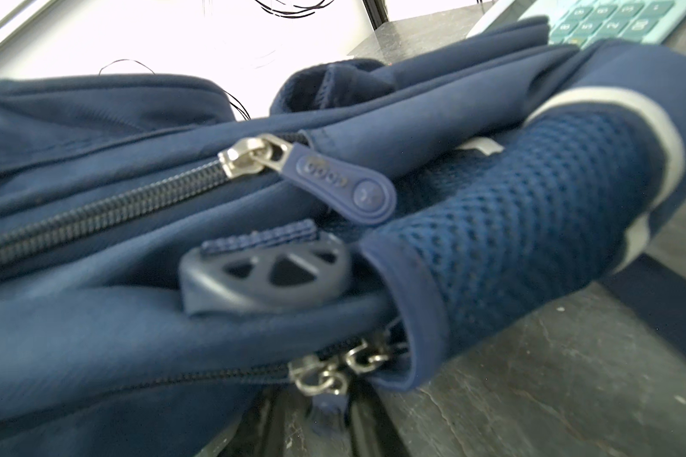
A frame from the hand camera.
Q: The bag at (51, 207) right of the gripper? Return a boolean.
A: False
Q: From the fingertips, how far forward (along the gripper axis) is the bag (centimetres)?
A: 1.1
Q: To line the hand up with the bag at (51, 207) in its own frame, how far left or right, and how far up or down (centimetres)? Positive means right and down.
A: (-7.0, -5.5)
